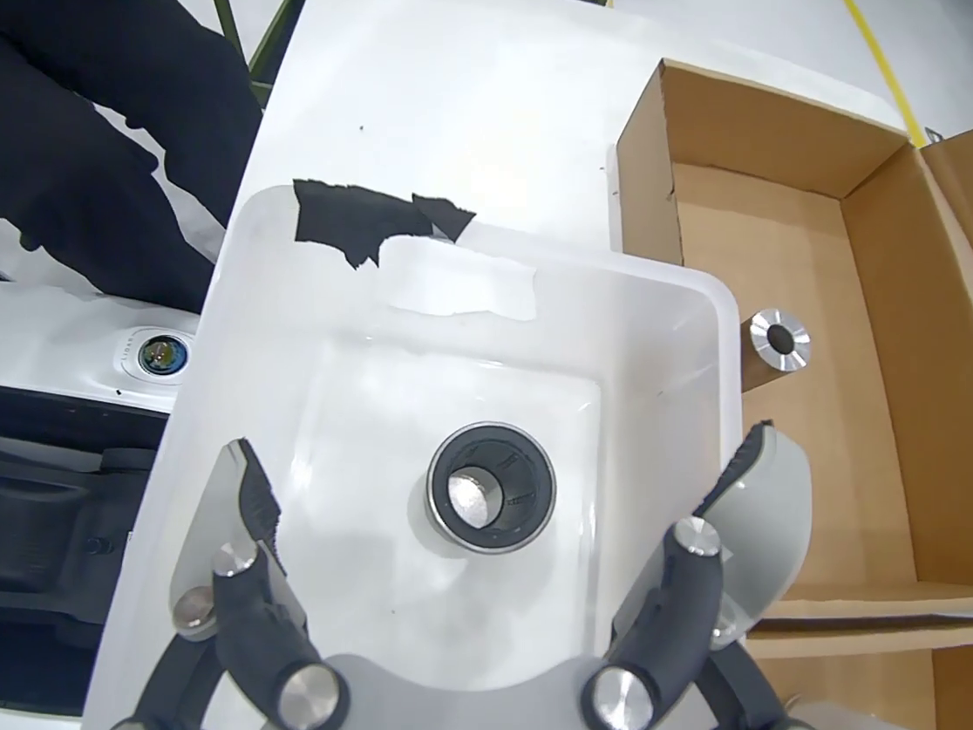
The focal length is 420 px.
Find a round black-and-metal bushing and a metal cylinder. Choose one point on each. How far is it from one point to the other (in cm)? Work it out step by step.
Round black-and-metal bushing: pixel (523, 482), depth ≈ 18.0 cm
Metal cylinder: pixel (775, 342), depth ≈ 22.3 cm
Difference across the image ≈ 15.9 cm
Depth difference = 22.3 - 18.0 = 4.3 cm
Distance = √(difference across the image² + depth difference²) = √(15.9² + 4.3²) = 16.5 cm
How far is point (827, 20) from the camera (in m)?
1.533
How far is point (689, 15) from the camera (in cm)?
135.7
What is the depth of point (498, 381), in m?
0.248
